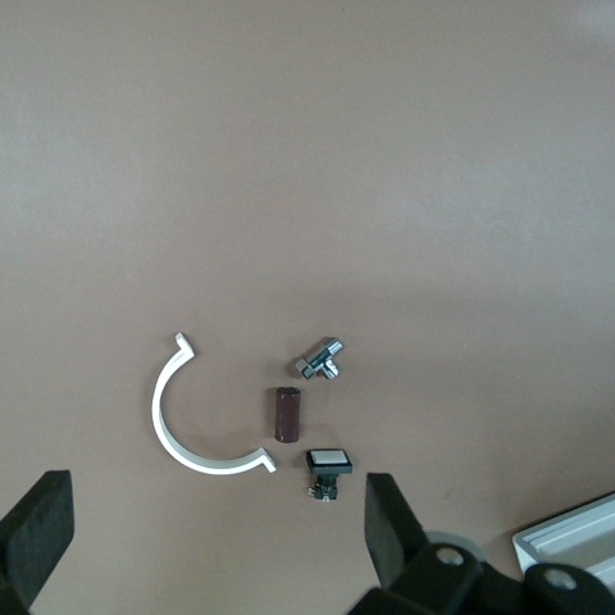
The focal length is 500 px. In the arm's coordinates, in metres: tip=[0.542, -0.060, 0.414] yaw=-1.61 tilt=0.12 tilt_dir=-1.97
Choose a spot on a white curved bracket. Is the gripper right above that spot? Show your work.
White curved bracket: pixel (210, 467)
Spot straight below the gripper: (202, 321)
Offset right in the image ≈ 0.004 m
Offset up in the image ≈ -0.173 m
Image right, in the arm's axes = (cos(yaw), sin(yaw)) = (cos(-1.61), sin(-1.61)) = (-0.039, -0.999)
Image up, in the arm's axes = (-sin(yaw), cos(yaw)) = (0.999, -0.039)
Move = offset right * image right + offset up * image up = 0.004 * (-0.039, -0.999) + (-0.173) * (0.999, -0.039) = (-0.173, 0.003) m
Goal = tip + move = (0.542, -0.060) + (-0.173, 0.003) = (0.369, -0.057) m
Distance to move = sqrt((-0.173)^2 + 0.003^2) = 0.173 m
Lined up (within 0.02 m)? 0.173 >= 0.02, so no
